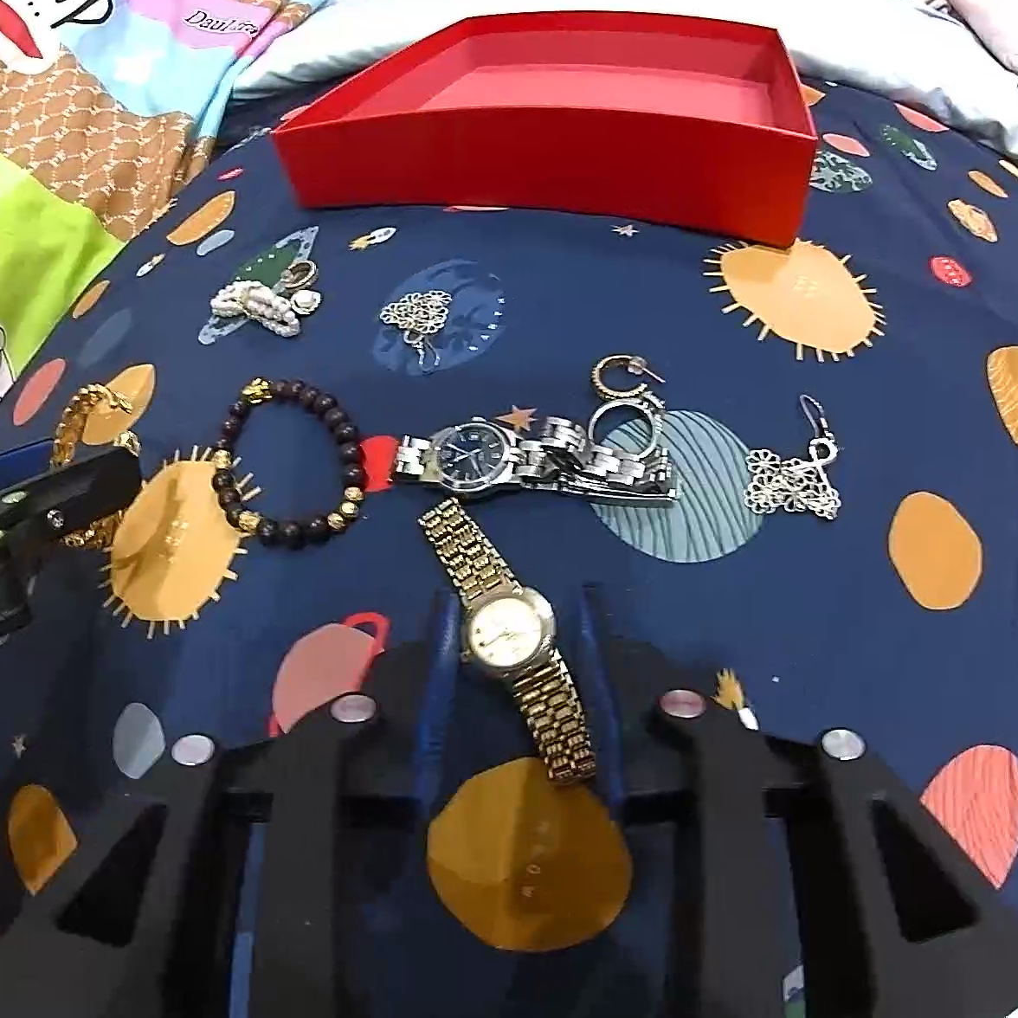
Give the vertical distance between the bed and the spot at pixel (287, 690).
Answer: 0.0cm
